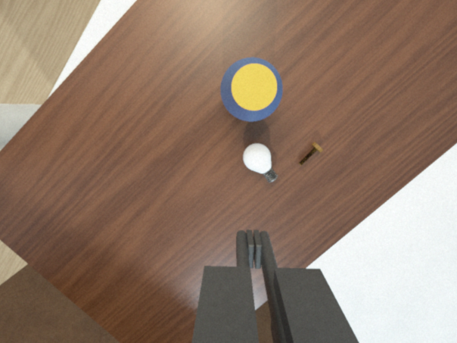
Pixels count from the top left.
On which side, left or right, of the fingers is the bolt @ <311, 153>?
It's right for the bolt @ <311, 153>.
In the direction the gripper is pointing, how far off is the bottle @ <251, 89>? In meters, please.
The bottle @ <251, 89>: 0.074m.
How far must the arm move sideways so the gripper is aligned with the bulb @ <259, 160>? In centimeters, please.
Looks like 1.7cm right.
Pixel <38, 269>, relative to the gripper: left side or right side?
For pixel <38, 269>, it's left.
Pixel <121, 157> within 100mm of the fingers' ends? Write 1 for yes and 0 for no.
0
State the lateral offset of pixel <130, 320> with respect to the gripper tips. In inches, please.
Roughly 4.9in left for pixel <130, 320>.
